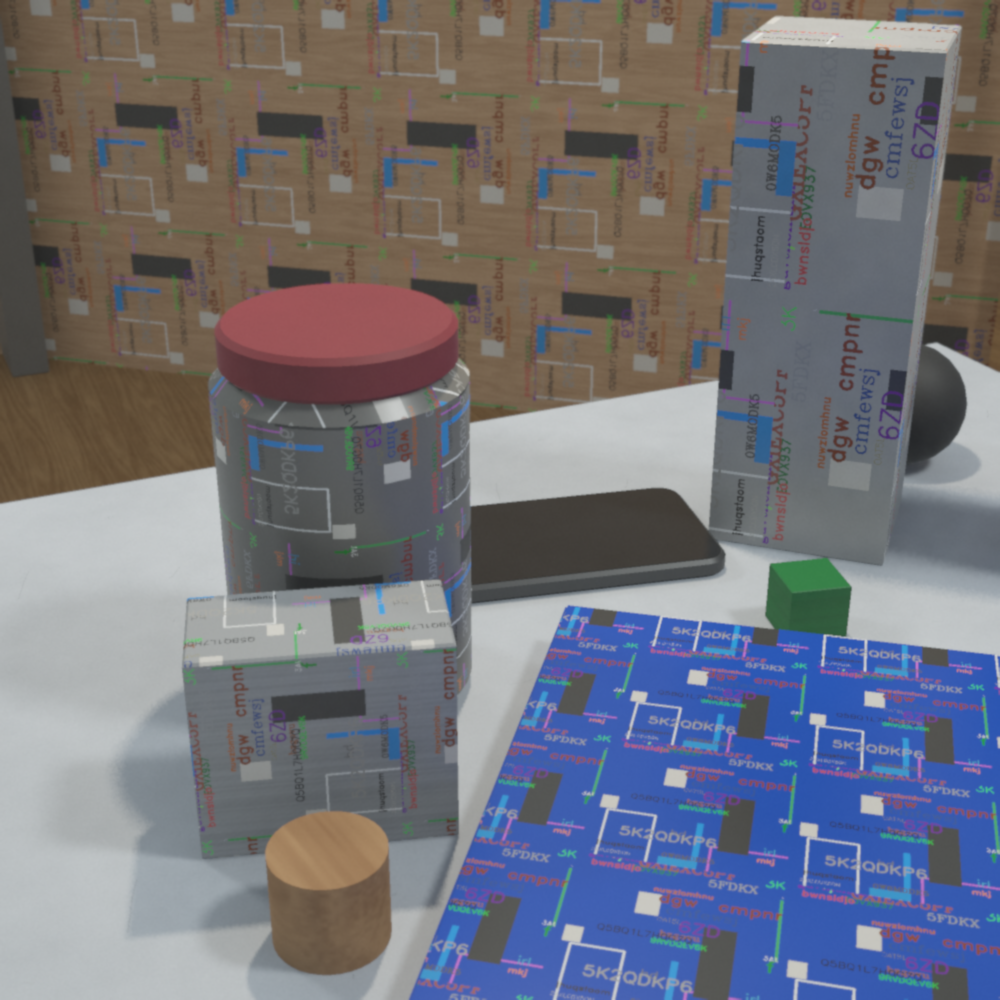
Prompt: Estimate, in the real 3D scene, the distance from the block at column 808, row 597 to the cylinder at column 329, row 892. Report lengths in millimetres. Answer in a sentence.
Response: In the real scene, the block at column 808, row 597 and the cylinder at column 329, row 892 are separated by 232 mm, point to point.

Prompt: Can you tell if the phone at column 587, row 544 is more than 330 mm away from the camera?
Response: yes

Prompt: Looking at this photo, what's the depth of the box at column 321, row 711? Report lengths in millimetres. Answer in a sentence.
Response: The estimated depth of the box at column 321, row 711 from the camera is 430 mm.

